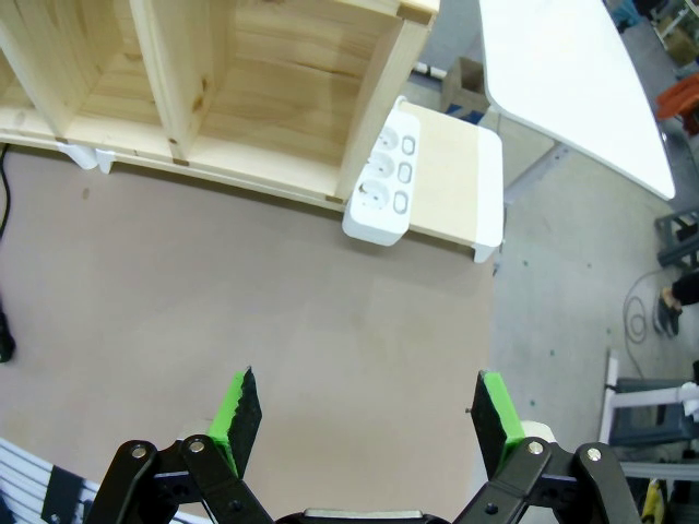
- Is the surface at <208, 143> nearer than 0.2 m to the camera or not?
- no
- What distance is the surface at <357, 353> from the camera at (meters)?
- It's about 0.475 m away.
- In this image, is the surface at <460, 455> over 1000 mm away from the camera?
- no
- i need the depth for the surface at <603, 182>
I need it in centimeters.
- Somewhere near 196.2 cm.
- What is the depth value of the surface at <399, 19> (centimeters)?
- 23.1 cm.
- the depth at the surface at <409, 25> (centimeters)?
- The surface at <409, 25> sits about 21.5 cm away.
